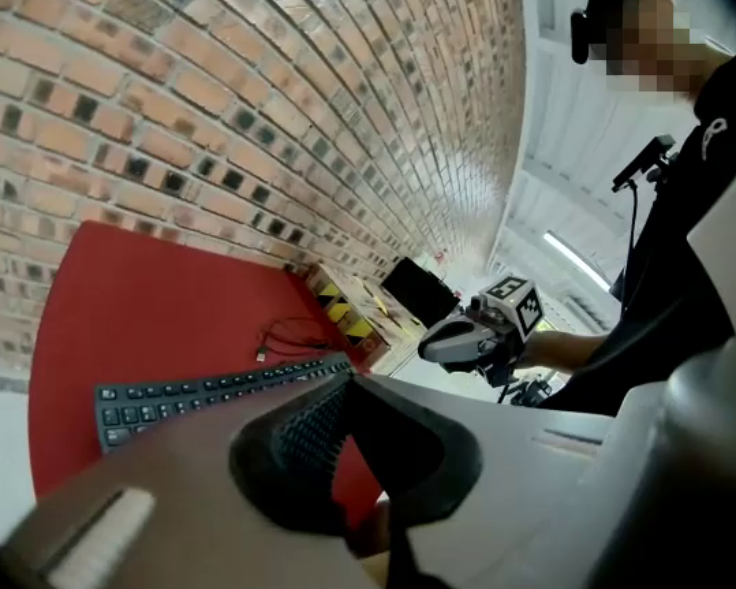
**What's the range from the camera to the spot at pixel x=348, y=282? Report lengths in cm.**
I'd estimate 83.3 cm.

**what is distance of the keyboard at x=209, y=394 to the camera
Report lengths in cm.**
Approximately 19.6 cm.

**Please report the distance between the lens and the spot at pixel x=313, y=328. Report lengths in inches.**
Depth: 20.4 in.

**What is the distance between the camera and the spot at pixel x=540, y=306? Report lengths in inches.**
Roughly 10.2 in.

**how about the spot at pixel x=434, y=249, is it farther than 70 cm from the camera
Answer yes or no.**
Yes.

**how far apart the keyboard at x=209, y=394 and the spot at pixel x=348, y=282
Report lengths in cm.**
Just about 66.9 cm.

